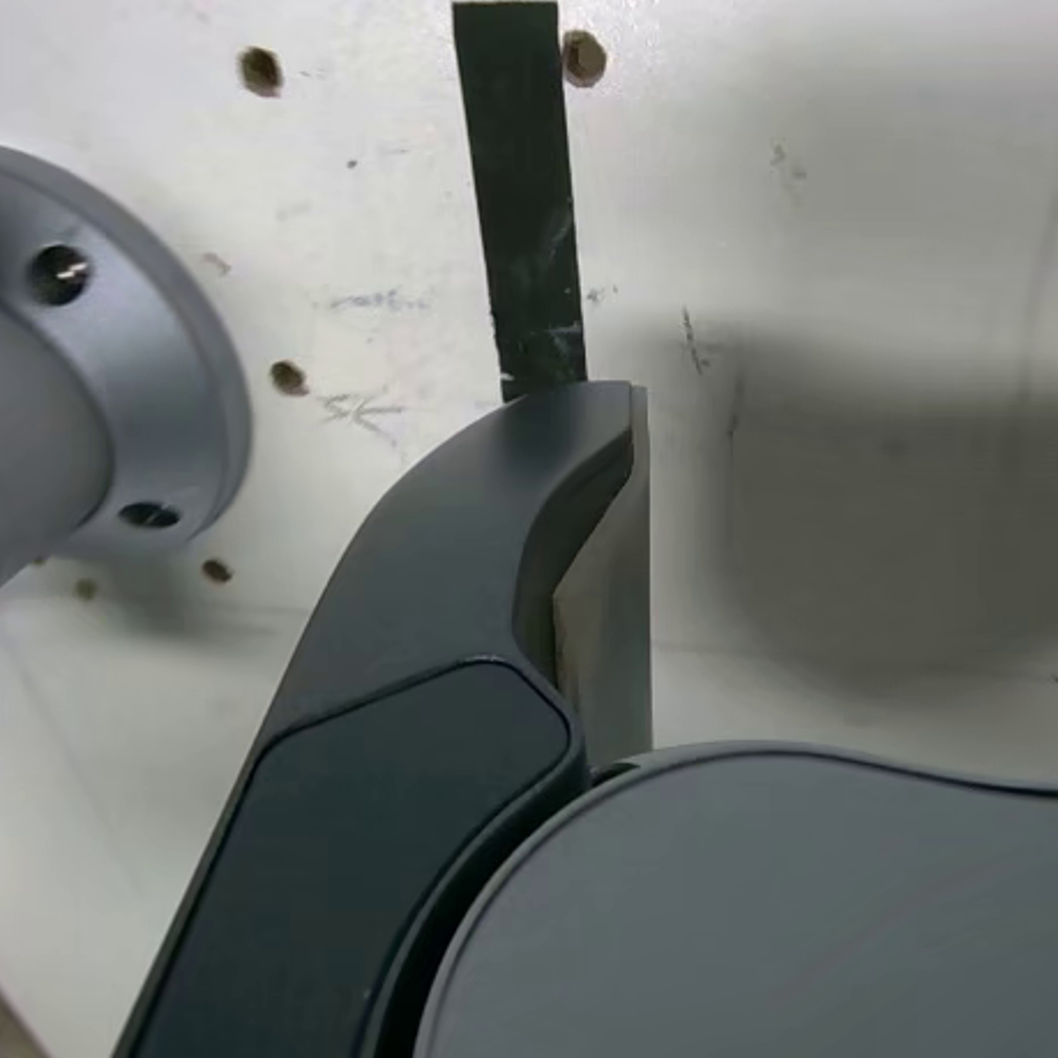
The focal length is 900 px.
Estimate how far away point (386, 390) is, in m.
0.202
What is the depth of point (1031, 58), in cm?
14.5
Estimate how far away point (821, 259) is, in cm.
16.9
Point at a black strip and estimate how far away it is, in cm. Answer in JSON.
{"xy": [519, 194], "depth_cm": 17.2}
